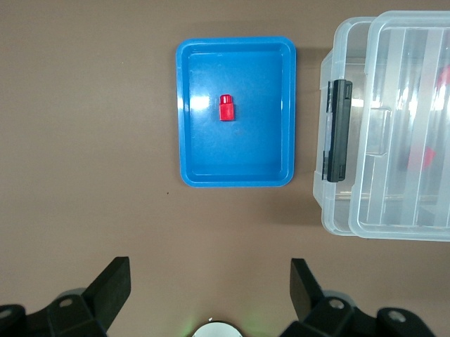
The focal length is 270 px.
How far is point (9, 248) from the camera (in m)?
0.71
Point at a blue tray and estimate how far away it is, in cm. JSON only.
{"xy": [186, 140], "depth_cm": 63.8}
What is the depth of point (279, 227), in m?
0.69
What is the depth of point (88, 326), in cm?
8.4
